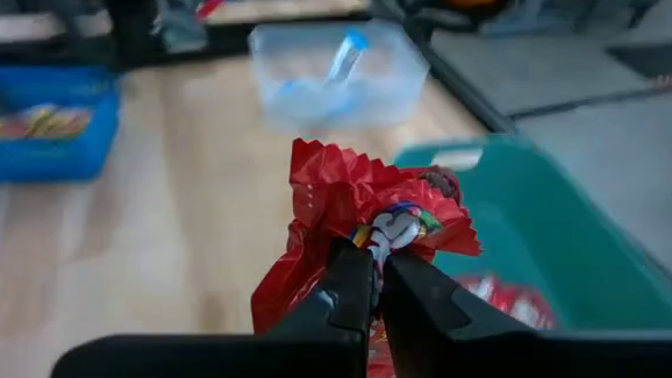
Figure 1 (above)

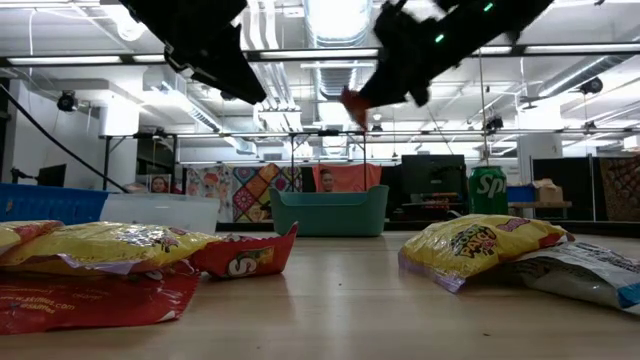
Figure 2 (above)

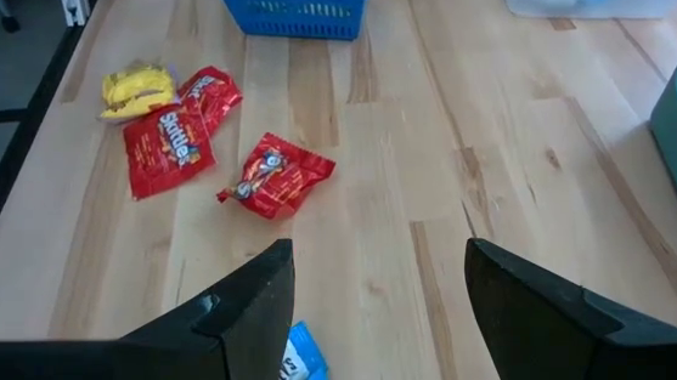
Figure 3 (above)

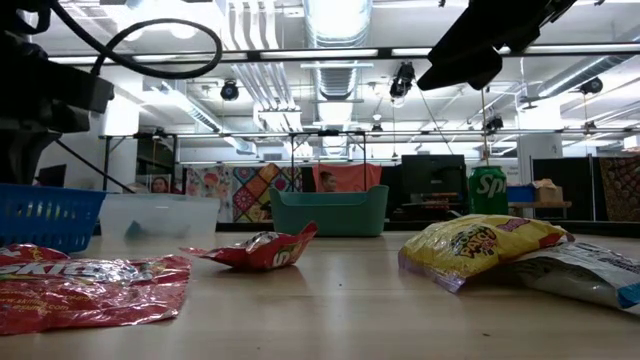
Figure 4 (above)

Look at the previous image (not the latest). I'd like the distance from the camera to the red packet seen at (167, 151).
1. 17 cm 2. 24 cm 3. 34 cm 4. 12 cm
3
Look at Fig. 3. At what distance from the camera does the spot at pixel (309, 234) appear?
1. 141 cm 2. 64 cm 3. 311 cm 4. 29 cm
4
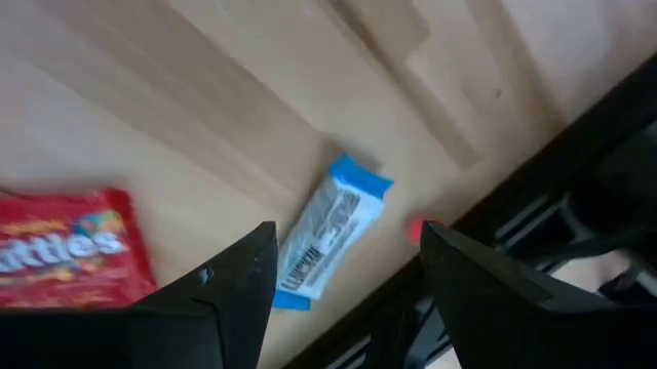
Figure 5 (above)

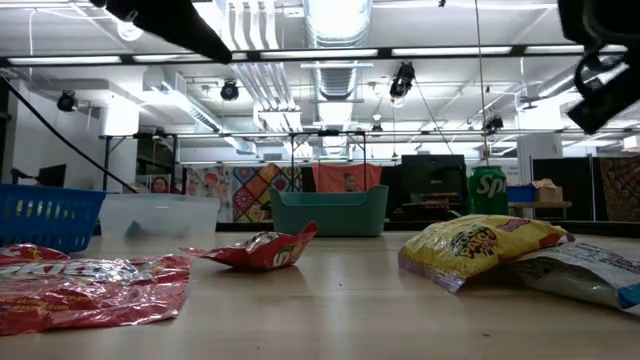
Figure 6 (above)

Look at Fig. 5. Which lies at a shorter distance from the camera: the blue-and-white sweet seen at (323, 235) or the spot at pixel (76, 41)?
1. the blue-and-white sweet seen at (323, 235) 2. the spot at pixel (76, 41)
2
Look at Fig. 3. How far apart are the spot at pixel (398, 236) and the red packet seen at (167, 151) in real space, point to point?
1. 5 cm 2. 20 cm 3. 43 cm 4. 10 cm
2
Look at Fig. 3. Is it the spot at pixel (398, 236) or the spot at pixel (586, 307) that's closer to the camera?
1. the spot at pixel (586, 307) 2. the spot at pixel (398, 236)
1
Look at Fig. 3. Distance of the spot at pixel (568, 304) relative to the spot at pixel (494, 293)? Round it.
2 cm.
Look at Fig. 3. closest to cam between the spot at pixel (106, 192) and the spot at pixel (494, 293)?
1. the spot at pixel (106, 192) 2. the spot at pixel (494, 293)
2
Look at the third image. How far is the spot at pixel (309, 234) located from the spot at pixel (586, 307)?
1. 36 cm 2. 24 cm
2
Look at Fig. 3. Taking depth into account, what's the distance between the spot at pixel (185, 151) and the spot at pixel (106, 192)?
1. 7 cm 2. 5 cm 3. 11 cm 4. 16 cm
1
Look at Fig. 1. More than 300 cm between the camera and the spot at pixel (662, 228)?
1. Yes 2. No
2
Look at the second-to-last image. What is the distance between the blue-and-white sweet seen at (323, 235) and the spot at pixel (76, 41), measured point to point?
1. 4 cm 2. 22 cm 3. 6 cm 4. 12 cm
4
